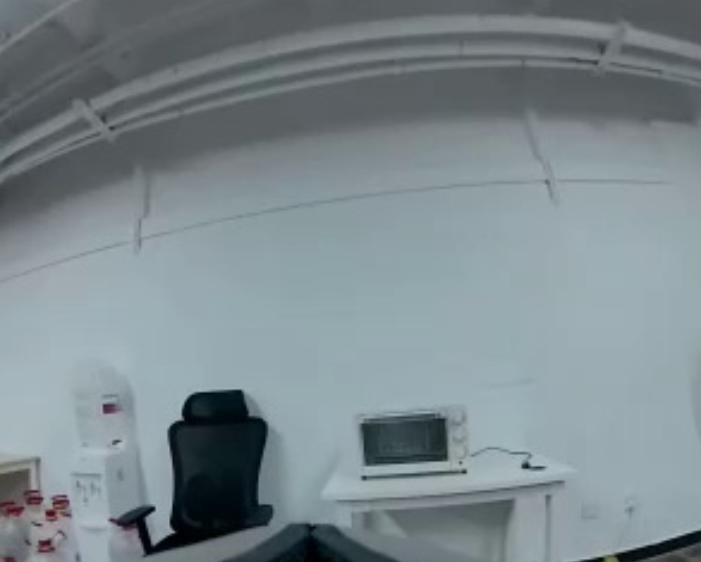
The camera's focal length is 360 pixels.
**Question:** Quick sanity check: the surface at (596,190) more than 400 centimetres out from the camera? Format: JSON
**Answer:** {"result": false}

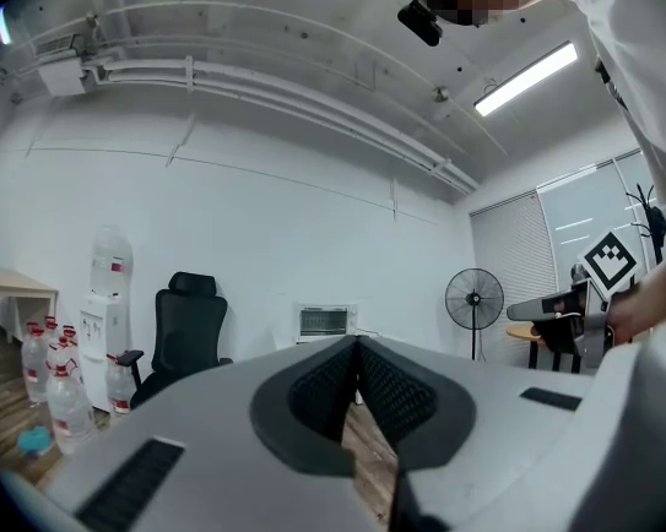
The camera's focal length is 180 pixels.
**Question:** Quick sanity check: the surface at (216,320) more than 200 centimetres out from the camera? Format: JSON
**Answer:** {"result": false}

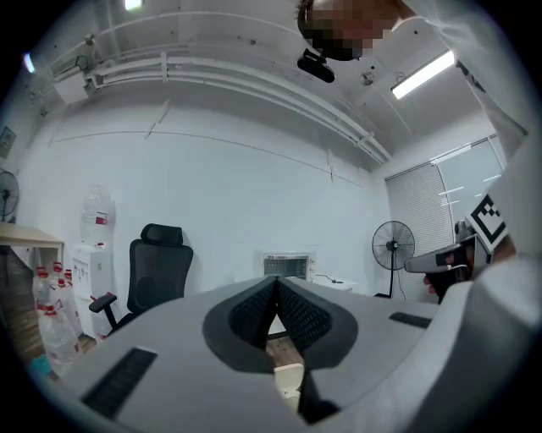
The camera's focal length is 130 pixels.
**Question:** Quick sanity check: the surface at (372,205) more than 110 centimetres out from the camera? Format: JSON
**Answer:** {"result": true}

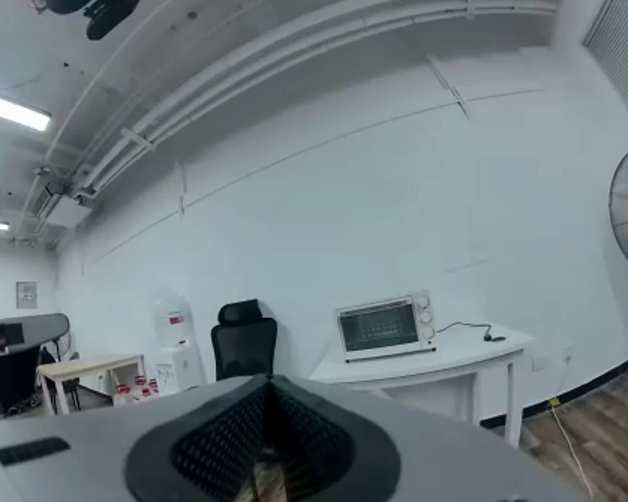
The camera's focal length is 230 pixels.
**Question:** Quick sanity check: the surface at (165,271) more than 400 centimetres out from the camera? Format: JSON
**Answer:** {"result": false}

